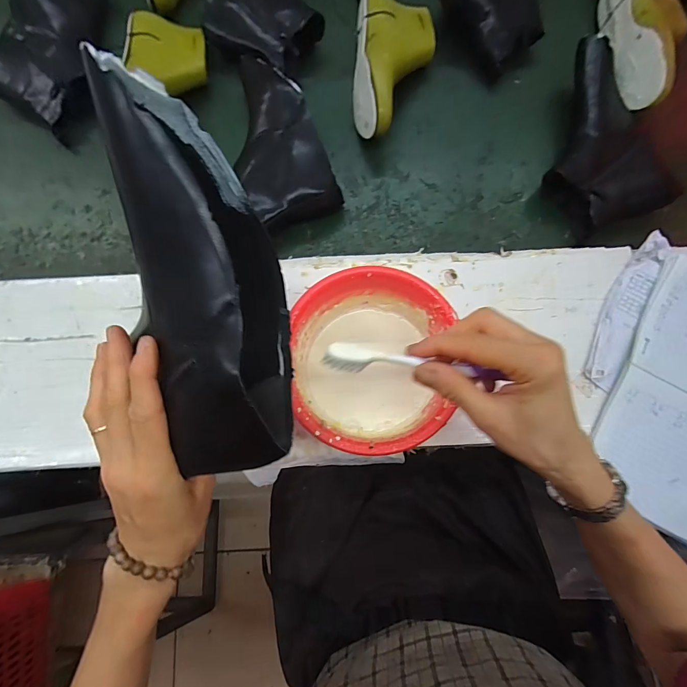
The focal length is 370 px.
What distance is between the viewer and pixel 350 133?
56.6 centimetres

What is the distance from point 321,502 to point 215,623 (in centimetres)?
89.2

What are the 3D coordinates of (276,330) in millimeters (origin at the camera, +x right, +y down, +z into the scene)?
(-51, -9, 288)

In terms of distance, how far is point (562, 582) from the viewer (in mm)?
472

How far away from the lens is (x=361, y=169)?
551 millimetres

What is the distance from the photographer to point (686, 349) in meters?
0.430

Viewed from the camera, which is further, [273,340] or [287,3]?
[287,3]

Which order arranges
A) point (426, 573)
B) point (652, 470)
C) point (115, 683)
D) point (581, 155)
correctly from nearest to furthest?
1. point (115, 683)
2. point (426, 573)
3. point (652, 470)
4. point (581, 155)

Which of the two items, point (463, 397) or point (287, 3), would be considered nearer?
point (463, 397)

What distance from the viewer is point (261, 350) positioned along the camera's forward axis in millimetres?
278

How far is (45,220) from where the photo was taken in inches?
21.84

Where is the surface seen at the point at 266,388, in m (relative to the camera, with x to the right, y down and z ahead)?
(-0.056, 0.034, 0.268)

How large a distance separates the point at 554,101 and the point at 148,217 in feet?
2.142

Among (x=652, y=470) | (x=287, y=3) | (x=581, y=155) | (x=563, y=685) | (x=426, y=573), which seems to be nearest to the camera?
(x=563, y=685)

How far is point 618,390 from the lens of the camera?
16.59 inches

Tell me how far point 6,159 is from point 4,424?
15.95 inches

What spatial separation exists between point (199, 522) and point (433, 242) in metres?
0.436

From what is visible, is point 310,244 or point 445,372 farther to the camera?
point 310,244

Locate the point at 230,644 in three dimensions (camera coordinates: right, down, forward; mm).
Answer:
(-327, 875, 1018)

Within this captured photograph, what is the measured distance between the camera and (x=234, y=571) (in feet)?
3.514

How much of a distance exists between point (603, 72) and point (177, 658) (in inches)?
62.60

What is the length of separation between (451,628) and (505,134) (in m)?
0.630

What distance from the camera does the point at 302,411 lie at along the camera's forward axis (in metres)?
0.364
